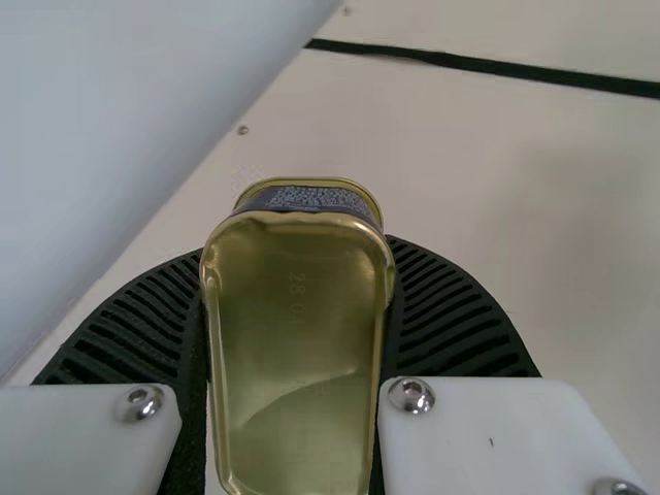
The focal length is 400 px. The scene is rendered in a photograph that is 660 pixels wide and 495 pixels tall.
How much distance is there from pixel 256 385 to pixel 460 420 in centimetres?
6.2

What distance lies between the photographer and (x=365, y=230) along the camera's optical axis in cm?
9.6

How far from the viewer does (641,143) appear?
34.2 cm

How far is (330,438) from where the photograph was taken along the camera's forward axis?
0.111m

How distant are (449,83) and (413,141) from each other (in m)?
0.092

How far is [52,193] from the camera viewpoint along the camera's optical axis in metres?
0.418

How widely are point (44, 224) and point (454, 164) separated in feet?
1.399

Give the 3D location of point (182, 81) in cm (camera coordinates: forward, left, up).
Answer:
(48.5, 18.0, 19.3)

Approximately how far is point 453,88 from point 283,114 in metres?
0.198

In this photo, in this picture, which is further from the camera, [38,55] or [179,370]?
[38,55]

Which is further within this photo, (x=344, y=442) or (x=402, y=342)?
(x=344, y=442)

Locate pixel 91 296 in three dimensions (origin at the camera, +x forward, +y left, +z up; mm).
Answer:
(419, 251, -58)

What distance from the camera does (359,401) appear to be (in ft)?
0.354

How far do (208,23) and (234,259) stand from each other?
0.487 meters

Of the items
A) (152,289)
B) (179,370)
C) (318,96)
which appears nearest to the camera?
(179,370)

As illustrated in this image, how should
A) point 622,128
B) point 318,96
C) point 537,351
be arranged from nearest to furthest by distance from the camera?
point 537,351, point 622,128, point 318,96

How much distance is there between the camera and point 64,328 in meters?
0.406

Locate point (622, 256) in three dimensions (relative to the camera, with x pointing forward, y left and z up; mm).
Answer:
(299, -219, -11)

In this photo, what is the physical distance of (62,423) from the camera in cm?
6.2

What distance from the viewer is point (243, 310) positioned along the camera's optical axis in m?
0.102

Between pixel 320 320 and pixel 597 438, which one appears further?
pixel 320 320

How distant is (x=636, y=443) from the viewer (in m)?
0.240

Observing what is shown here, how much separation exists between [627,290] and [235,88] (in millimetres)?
495
